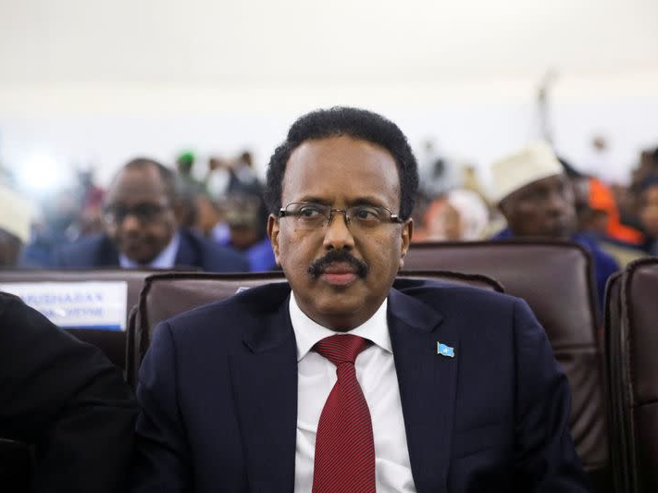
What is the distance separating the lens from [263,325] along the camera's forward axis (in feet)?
4.71

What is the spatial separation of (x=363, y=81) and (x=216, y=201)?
3634 mm

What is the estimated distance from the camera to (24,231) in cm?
290

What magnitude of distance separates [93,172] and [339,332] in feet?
23.6

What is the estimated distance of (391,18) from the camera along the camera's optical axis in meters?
8.47

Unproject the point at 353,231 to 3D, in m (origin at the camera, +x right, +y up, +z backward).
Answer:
(0.04, 0.03, -1.34)

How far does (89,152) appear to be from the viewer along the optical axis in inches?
335

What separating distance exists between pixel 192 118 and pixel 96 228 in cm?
353

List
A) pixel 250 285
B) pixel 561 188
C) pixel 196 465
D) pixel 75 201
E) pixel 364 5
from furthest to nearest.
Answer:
pixel 364 5 → pixel 75 201 → pixel 561 188 → pixel 250 285 → pixel 196 465

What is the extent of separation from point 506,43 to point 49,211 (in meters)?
5.42

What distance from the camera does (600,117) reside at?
833cm

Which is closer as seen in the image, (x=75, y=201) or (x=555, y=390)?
(x=555, y=390)

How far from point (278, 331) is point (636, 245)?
2.76 meters

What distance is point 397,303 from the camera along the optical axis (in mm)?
1474

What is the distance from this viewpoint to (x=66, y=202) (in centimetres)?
575

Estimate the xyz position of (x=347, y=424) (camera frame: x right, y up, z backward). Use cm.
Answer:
(3, -30, -129)

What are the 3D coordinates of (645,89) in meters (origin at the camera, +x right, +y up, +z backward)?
(3.42, 1.70, -8.31)

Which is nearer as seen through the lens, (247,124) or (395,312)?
(395,312)

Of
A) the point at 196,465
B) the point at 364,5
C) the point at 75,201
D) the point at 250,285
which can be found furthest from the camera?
the point at 364,5

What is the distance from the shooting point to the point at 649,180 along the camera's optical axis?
4841mm

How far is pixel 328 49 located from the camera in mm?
8719

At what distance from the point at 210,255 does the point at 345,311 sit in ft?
6.40

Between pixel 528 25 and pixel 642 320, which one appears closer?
pixel 642 320
